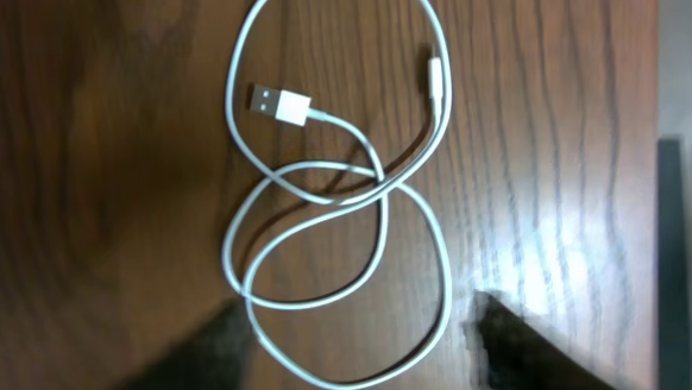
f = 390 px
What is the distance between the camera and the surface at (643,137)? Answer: 18.5 centimeters
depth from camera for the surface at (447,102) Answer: 18.1 centimeters
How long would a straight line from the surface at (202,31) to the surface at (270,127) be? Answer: 5.3 centimeters
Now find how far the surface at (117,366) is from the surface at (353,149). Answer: 15.9 centimeters
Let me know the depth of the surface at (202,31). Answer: 17.6 centimeters
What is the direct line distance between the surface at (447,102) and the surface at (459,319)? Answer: 10.7 centimeters
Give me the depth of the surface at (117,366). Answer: 19.1 centimeters
